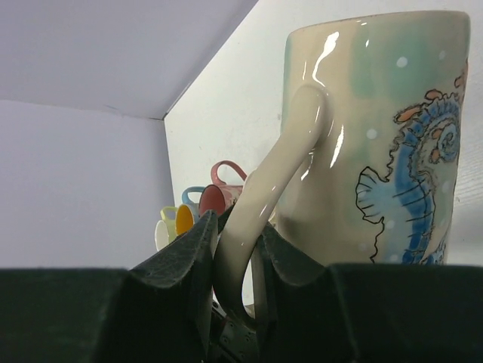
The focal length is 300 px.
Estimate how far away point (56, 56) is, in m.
0.65
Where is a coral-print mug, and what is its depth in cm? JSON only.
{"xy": [358, 173], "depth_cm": 11.6}
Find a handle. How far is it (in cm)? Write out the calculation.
Pixel: (250, 215)
Opposite edges: (226, 312), (307, 85)
Apparent span = √((307 - 226)² + (312 - 85)²) = 241 px
Actual span ≈ 9.2 cm
Depth = focal length · actual span / apparent span = 300 · 9.2 / 241 = 11.5 cm
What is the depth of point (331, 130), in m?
0.12
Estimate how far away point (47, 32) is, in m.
0.59
